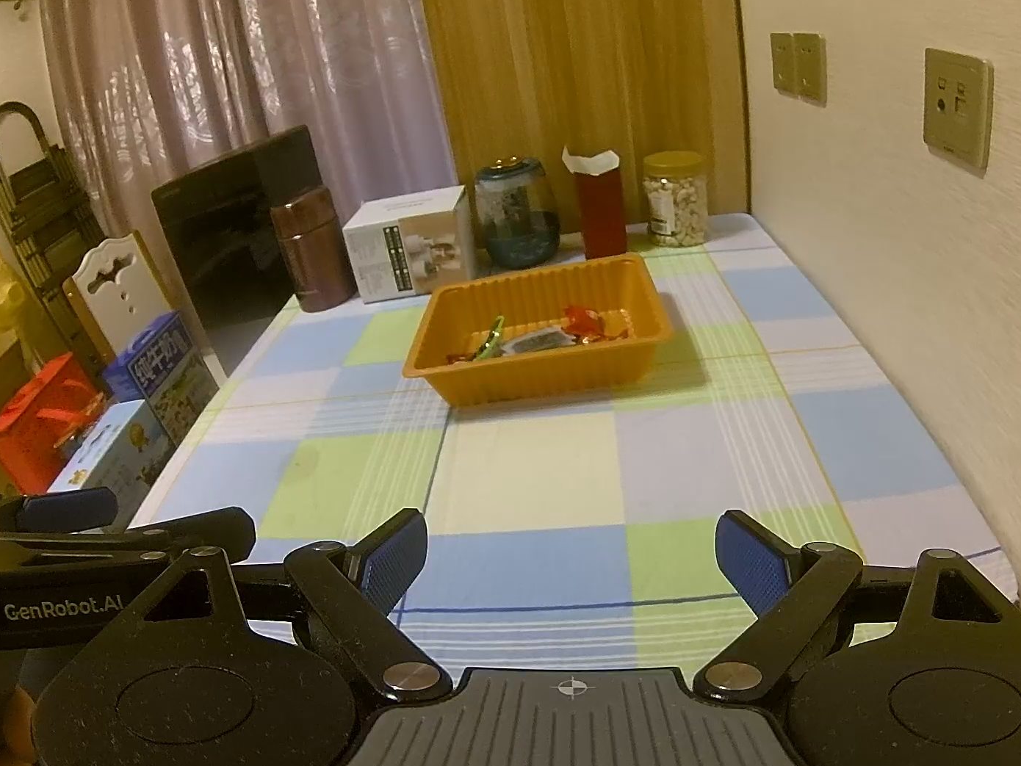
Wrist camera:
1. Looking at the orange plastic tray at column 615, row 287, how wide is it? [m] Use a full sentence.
The estimated width of the orange plastic tray at column 615, row 287 is 0.272 m.
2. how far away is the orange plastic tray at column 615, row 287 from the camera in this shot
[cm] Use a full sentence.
The orange plastic tray at column 615, row 287 has a depth from the camera of 69.4 cm.
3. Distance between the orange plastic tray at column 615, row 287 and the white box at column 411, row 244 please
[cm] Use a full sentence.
In the real scene, the orange plastic tray at column 615, row 287 and the white box at column 411, row 244 are separated by 32.6 cm, point to point.
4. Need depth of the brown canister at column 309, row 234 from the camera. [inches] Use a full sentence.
The range from the camera to the brown canister at column 309, row 234 is 31.0 in.
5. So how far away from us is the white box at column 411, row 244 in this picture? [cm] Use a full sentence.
Measured from the camera, the white box at column 411, row 244 is 79.1 cm away.
